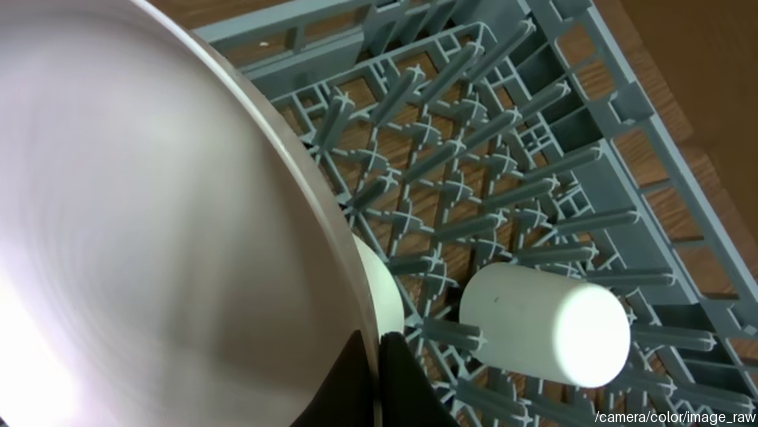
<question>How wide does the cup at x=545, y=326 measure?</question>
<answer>0.063 m.</answer>
